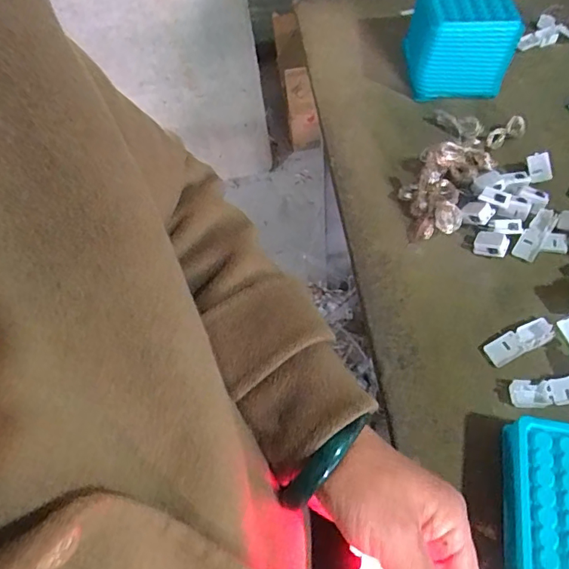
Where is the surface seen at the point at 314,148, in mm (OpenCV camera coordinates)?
(88, -396, 1376)

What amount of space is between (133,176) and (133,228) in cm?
2.0

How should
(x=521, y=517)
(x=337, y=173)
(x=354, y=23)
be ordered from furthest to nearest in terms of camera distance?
(x=354, y=23) → (x=337, y=173) → (x=521, y=517)

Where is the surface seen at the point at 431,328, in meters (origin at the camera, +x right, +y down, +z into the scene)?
(0.119, 0.035, 0.383)

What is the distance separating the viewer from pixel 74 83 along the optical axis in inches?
6.61

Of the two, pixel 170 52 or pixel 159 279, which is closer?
pixel 159 279

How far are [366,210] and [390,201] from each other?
26mm

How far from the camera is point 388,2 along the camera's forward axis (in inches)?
24.24

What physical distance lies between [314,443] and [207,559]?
0.245 ft

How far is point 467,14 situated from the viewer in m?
0.45

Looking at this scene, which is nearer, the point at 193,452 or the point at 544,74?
the point at 193,452

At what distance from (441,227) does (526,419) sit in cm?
17.9

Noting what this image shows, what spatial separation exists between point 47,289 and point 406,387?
0.27 meters

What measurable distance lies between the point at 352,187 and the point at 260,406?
0.27 m

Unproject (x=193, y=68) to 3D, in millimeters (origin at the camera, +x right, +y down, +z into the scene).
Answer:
(-197, -471, 1040)

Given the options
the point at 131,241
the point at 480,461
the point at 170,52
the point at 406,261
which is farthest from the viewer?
the point at 170,52

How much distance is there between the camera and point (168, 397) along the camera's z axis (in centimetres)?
19.5

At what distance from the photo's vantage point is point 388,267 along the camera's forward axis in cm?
41.8

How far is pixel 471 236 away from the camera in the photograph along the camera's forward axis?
0.42 m

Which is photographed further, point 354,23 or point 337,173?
point 354,23

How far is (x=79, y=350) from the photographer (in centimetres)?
18.1

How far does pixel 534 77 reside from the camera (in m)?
0.53

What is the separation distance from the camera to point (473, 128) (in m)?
0.47
